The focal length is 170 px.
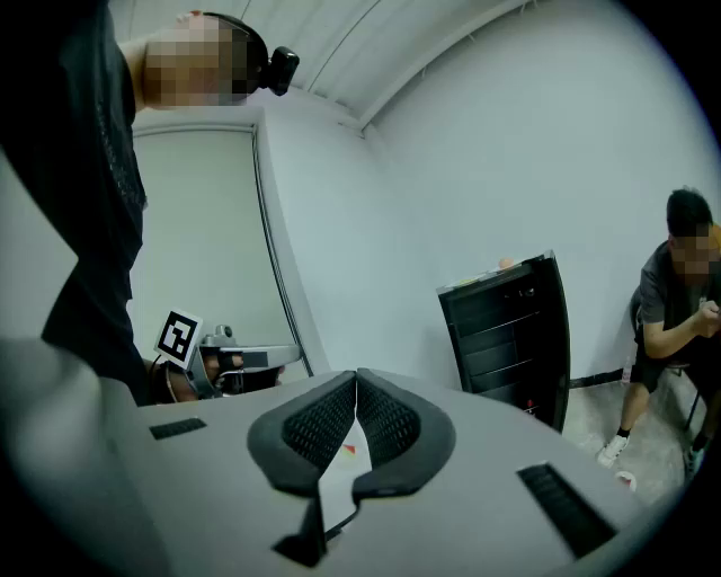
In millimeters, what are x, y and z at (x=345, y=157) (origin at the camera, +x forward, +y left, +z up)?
(1115, 116, 999)

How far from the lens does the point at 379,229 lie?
1.094 m

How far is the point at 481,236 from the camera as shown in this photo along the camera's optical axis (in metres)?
0.982

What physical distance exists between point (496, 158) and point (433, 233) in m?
0.707

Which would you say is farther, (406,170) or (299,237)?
(406,170)

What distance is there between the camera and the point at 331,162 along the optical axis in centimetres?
100.1

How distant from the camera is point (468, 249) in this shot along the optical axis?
1.064 m

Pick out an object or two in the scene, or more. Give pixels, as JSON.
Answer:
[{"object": "fridge", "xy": [508, 328]}]

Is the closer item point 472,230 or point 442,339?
point 472,230

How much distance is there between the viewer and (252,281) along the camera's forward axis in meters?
0.736

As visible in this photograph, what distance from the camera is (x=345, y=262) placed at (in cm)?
84.2

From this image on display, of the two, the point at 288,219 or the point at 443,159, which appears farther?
the point at 443,159

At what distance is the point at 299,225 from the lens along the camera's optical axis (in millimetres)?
732

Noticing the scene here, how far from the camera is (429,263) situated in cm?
128.1

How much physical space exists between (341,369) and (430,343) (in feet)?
2.408

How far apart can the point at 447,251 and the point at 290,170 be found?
45.65 inches

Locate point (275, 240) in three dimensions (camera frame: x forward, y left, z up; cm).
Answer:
(75.7, 41.0, 22.6)

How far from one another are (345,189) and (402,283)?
712 millimetres
